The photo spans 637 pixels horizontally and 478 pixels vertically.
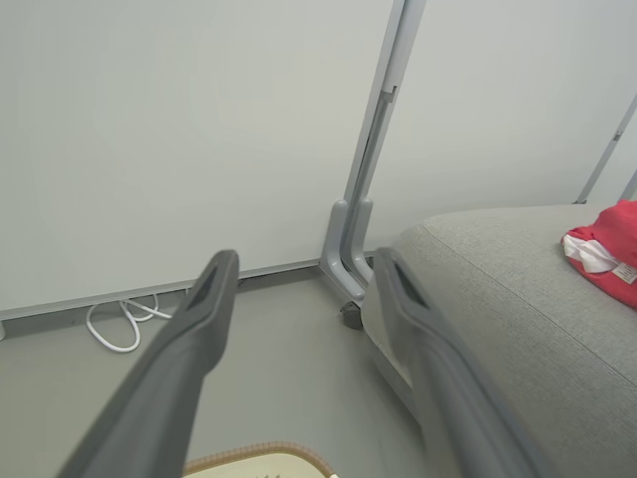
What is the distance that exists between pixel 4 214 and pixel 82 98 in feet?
0.692

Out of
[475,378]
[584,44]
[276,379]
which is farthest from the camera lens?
[584,44]

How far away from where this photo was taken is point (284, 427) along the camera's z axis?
59.4cm

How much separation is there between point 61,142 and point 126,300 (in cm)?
35.6

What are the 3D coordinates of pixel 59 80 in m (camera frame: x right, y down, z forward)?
(-0.348, -0.214, 0.468)

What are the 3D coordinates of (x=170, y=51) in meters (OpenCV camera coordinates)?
(-0.216, -0.276, 0.518)

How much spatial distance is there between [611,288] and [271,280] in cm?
68.9

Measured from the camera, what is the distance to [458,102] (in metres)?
0.849

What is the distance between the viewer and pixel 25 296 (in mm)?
591

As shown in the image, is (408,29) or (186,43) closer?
(186,43)

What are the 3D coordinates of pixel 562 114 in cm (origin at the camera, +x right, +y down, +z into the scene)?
(72.8, -37.2, 105.1)

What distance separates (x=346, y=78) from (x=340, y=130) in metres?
0.101

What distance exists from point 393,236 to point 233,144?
0.540 m

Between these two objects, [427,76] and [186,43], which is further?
[427,76]

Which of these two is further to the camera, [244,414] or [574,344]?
[244,414]

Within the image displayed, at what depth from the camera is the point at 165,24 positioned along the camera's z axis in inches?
19.54

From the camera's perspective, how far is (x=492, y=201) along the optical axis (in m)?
1.134

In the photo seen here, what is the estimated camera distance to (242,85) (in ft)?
1.950

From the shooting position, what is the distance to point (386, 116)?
0.776 meters

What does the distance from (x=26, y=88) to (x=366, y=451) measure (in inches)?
28.55

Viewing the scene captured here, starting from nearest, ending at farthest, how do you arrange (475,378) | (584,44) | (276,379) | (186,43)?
(475,378) → (186,43) → (276,379) → (584,44)

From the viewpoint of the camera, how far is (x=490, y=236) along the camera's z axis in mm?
533

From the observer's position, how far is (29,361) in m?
0.602
